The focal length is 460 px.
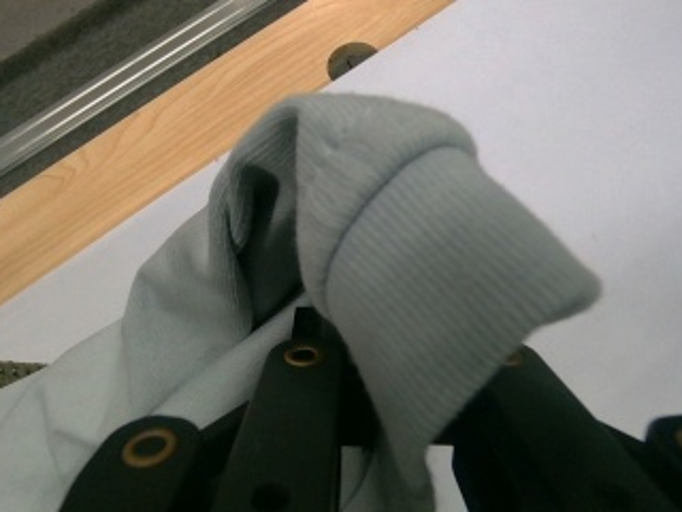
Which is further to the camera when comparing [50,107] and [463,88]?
[50,107]

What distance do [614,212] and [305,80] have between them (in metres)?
0.263

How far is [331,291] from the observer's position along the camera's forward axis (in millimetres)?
73

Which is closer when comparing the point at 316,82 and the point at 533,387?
the point at 533,387

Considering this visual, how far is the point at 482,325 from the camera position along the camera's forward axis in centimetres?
6.1

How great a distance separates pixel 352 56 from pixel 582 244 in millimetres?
239

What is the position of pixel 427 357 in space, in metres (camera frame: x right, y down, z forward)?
(0.012, 0.014, 0.065)

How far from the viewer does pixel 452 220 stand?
63 mm

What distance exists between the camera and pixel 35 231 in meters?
0.373

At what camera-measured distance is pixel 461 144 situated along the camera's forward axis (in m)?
0.072

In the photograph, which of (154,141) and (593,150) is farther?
(154,141)

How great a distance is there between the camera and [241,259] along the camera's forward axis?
0.116 meters

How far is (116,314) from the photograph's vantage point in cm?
33.3

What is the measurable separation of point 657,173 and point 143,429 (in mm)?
387

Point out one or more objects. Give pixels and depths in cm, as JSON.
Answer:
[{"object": "pale grey-blue garment", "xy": [408, 265], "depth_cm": 6.6}]

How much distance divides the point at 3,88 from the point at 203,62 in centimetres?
50.4

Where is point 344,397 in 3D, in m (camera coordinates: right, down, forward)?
(0.000, 0.023, 0.074)

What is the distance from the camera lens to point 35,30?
3.709 ft
